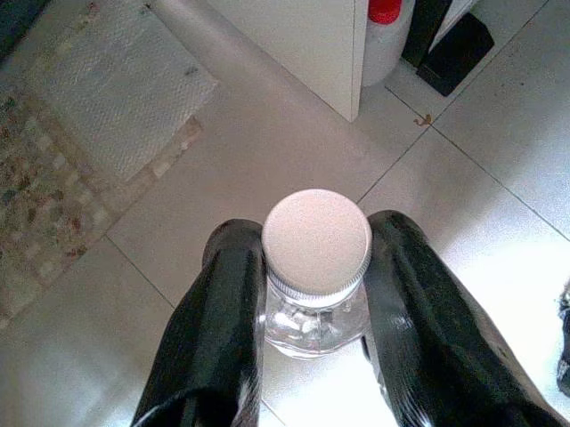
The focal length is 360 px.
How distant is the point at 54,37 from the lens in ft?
2.626

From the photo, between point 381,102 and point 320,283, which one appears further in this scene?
point 381,102

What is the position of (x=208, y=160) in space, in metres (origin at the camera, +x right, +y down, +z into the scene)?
(-0.158, -0.101, 0.726)

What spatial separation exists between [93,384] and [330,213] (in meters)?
0.883

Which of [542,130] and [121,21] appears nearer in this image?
[542,130]

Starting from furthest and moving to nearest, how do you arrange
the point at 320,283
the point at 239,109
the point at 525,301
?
the point at 239,109 > the point at 525,301 > the point at 320,283

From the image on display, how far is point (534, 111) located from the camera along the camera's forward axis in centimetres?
61.7

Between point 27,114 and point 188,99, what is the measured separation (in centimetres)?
38.6

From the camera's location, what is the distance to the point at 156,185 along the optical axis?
745 mm

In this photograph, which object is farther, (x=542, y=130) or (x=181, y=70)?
(x=181, y=70)

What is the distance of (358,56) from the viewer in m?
0.411

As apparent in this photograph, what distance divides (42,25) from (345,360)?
95.4 cm

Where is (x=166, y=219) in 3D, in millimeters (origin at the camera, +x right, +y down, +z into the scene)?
(-247, 17, 740)

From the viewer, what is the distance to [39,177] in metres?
0.792

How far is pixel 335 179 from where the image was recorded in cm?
67.2

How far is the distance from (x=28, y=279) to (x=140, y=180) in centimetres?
34.6

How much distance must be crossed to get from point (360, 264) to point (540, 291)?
2.204ft

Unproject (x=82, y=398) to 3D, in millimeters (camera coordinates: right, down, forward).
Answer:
(-442, 403, 773)

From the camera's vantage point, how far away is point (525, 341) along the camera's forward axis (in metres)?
0.604

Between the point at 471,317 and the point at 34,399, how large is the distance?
102.2 cm

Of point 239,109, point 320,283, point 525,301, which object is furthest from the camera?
point 239,109

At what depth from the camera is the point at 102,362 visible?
76.3 cm

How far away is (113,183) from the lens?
76.1 centimetres
